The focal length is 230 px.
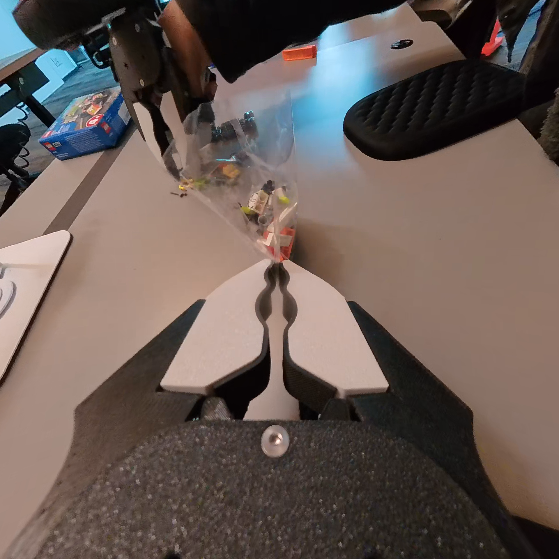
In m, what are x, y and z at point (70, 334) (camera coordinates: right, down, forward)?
(-0.211, 0.056, 0.237)

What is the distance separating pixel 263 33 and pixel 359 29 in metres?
0.379

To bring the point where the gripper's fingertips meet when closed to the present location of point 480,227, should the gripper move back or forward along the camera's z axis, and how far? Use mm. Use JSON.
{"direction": "forward", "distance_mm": 52}

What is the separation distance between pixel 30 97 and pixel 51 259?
2.215 m

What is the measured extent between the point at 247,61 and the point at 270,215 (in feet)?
0.734

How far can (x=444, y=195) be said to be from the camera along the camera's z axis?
0.724 feet

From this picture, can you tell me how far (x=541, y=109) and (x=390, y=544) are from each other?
0.378 metres

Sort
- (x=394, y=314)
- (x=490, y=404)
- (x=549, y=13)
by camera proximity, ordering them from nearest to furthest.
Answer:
(x=490, y=404), (x=394, y=314), (x=549, y=13)

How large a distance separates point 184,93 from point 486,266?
0.327 metres

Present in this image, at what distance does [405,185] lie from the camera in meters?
0.238

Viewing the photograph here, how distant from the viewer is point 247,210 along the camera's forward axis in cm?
23.1

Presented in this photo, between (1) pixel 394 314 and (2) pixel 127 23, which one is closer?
(1) pixel 394 314

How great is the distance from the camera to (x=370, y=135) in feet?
0.864

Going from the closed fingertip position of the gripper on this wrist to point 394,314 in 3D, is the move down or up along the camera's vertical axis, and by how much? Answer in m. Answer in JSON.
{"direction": "down", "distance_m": 0.035}

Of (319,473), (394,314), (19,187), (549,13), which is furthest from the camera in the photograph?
(19,187)

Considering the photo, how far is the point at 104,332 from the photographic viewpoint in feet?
0.753

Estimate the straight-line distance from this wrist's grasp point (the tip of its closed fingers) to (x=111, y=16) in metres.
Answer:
0.276

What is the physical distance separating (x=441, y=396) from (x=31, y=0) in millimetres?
340

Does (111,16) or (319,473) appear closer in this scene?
(319,473)

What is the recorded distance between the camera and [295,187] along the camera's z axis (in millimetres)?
273

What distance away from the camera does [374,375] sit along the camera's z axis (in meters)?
0.067

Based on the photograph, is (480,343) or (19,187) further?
(19,187)

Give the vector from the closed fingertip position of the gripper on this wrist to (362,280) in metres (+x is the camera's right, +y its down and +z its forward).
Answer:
(0.070, 0.010, 0.052)

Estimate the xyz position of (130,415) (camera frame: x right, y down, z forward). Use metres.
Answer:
(-0.036, 0.033, 0.057)

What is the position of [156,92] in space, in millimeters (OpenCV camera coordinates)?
(-138, -210, 264)

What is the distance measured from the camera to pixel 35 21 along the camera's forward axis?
17.5cm

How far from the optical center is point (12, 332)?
251 mm
